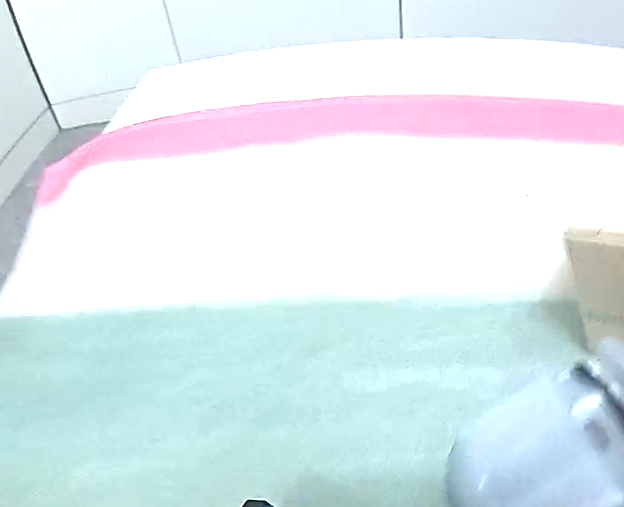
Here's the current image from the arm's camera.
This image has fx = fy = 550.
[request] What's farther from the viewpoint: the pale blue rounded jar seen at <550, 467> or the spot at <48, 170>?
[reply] The spot at <48, 170> is the more distant one.
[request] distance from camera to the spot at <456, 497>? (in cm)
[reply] That's 10.8 cm.
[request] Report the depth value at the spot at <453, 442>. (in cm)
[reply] Close to 12.3 cm.
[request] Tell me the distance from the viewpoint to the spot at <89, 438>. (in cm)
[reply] Roughly 14.6 cm.
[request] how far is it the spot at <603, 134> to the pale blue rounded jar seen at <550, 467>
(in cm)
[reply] My estimate is 15.0 cm.
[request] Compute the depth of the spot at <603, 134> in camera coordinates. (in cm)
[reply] It's about 19.6 cm away.
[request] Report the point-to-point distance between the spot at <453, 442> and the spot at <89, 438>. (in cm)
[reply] It's about 10.4 cm.
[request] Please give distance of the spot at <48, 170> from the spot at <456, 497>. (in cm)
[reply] approx 26.5 cm
